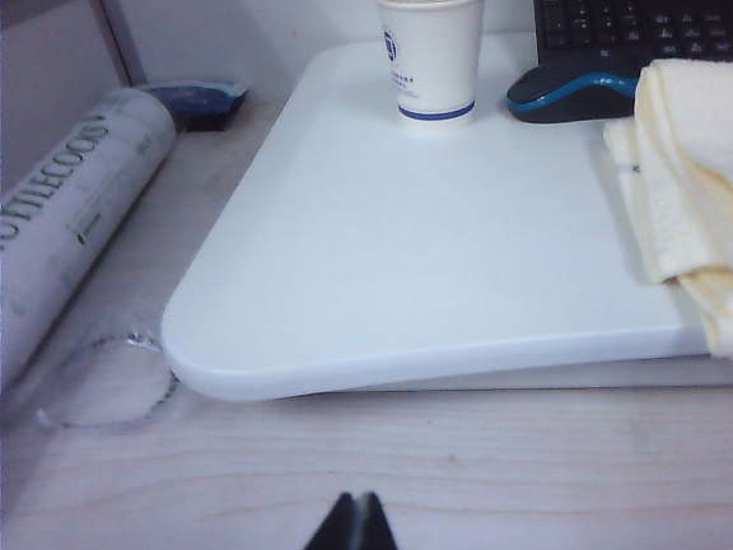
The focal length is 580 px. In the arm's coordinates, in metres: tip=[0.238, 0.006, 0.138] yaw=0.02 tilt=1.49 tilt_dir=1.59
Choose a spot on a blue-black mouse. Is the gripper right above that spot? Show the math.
Blue-black mouse: pixel (580, 84)
Going straight down, the gripper lands: below the image
Error right in the image ≈ 0.114 m
Error up in the image ≈ 0.333 m
Image right, in the arm's axes = (cos(yaw), sin(yaw)) = (cos(0.02), sin(0.02)) = (1.000, 0.020)
Image up, in the arm's axes = (-sin(yaw), cos(yaw)) = (-0.020, 1.000)
Move = error right × image right + error up × image up = 0.114 × (1.000, 0.020) + 0.333 × (-0.020, 1.000) = (0.107, 0.335) m
New position = tip + move = (0.238, 0.006) + (0.107, 0.335) = (0.345, 0.341) m
Length of the move = √(0.107² + 0.335²) = 0.352 m
Lined up (within 0.02 m)? 0.352 ≥ 0.02, so no
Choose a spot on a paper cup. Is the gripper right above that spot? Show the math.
Paper cup: pixel (434, 27)
Going straight down, the gripper lands: below the image
Error right in the image ≈ 0.017 m
Error up in the image ≈ 0.319 m
Image right, in the arm's axes = (cos(yaw), sin(yaw)) = (cos(0.02), sin(0.02)) = (1.000, 0.020)
Image up, in the arm's axes = (-sin(yaw), cos(yaw)) = (-0.020, 1.000)
Move = error right × image right + error up × image up = 0.017 × (1.000, 0.020) + 0.319 × (-0.020, 1.000) = (0.011, 0.319) m
New position = tip + move = (0.238, 0.006) + (0.011, 0.319) = (0.249, 0.325) m
Length of the move = √(0.011² + 0.319²) = 0.319 m
Lined up (within 0.02 m)? 0.319 ≥ 0.02, so no
